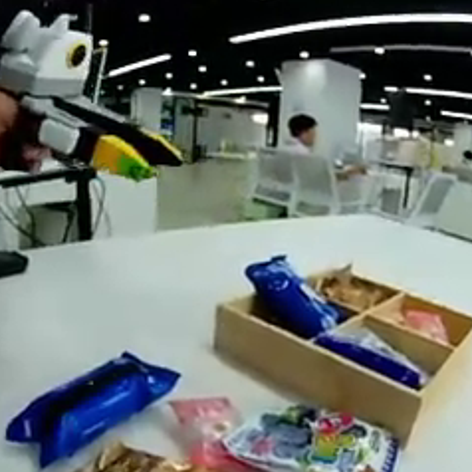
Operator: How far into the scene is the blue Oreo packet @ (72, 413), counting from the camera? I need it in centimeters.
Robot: The camera is 23.5 cm from the blue Oreo packet @ (72, 413).
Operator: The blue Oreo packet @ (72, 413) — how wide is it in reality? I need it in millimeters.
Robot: Something like 38 mm.
